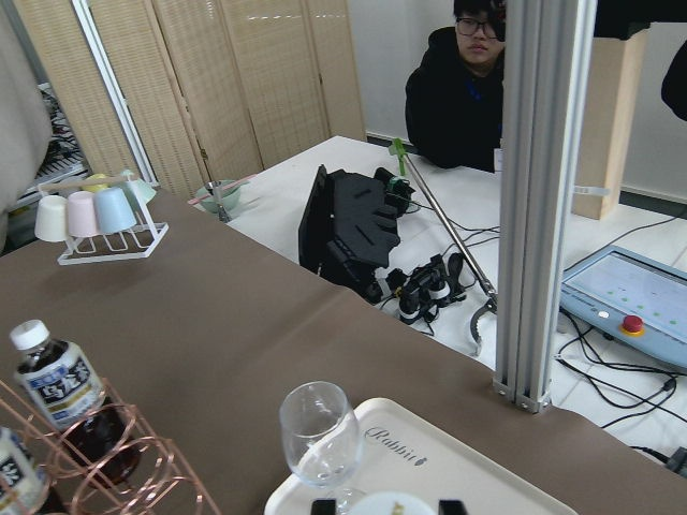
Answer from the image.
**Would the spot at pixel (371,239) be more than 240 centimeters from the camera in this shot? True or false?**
false

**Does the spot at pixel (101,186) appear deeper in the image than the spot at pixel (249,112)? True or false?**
false

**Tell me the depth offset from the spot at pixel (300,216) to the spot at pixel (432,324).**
-43 centimeters

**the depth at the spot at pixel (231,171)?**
216 centimeters

